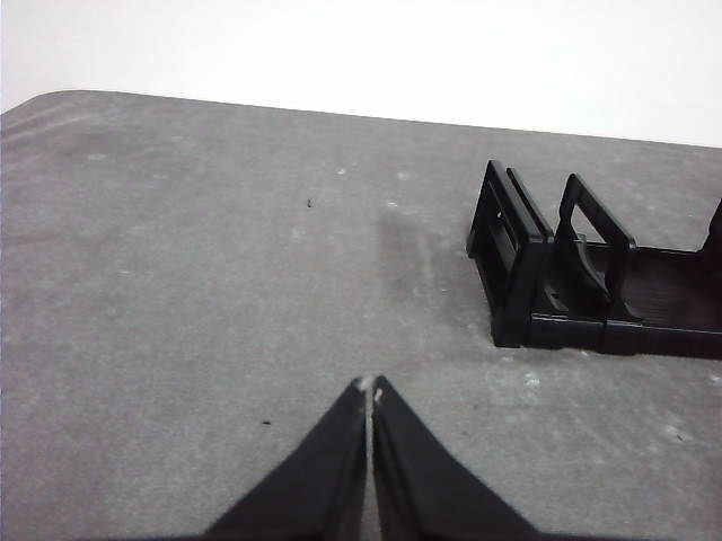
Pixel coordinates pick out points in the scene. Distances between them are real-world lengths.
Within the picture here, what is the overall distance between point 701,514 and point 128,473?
0.259 meters

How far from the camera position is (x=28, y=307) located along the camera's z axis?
31.1cm

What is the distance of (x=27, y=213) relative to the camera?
1.323ft

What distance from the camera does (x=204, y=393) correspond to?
0.267m

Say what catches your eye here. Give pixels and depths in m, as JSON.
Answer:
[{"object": "rack", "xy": [564, 272], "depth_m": 0.390}]

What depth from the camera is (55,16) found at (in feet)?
2.096

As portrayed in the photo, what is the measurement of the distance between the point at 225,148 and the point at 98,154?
12.3 cm

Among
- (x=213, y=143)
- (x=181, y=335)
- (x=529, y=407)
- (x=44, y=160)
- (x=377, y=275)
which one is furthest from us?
(x=213, y=143)

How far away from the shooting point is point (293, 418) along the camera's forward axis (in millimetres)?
259

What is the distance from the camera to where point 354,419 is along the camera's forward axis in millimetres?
99

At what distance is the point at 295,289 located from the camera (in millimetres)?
353

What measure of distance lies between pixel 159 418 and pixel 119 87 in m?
0.585

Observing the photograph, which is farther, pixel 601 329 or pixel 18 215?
pixel 18 215

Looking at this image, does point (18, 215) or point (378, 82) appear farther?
point (378, 82)

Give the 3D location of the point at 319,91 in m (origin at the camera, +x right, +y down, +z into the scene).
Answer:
(-0.067, -0.242, 0.691)

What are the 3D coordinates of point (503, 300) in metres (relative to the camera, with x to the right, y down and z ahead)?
(0.083, 0.018, 0.317)

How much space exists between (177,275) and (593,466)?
27.8 cm

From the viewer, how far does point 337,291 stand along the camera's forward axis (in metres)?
0.356
